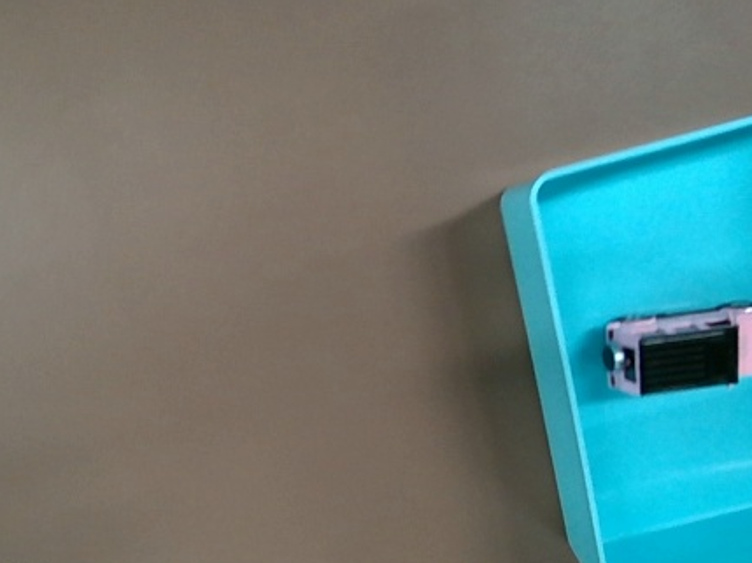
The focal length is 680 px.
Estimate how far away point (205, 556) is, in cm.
56.1
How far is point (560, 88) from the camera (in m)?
0.487
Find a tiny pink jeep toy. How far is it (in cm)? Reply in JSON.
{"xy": [654, 353], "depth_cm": 47.9}
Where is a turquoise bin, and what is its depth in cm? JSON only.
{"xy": [705, 497], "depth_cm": 55.1}
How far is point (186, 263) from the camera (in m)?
0.513
